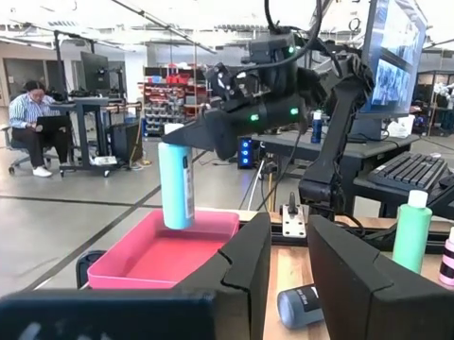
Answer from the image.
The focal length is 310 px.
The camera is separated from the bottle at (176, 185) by 45.7 cm.
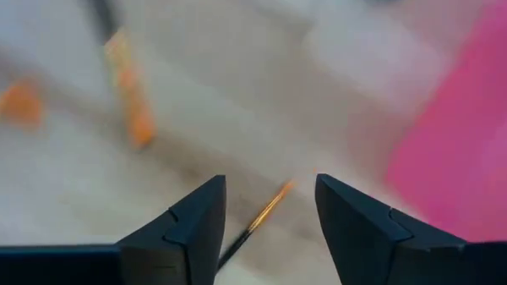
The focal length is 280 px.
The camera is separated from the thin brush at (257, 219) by 17.1 cm.
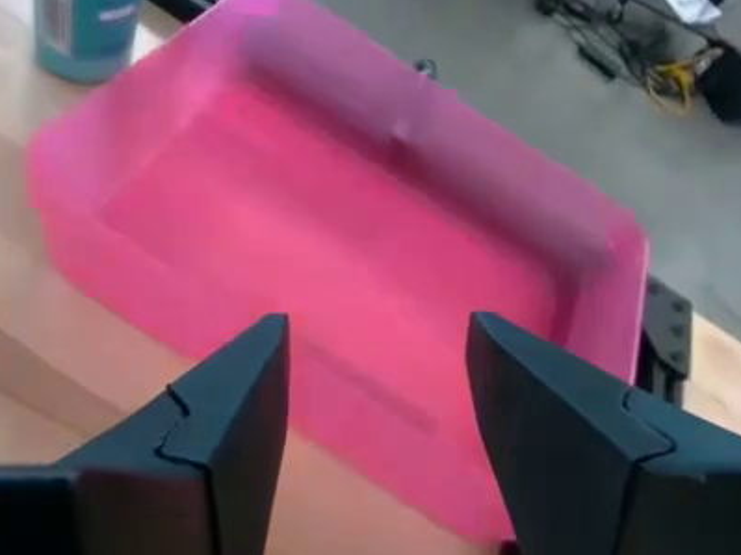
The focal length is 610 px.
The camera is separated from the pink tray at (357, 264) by 32.0 cm.
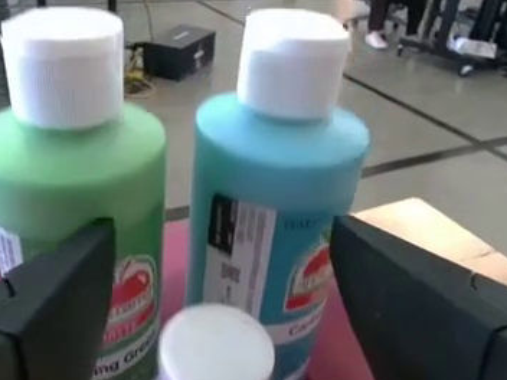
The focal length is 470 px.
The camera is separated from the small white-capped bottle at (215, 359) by 10.5 cm.
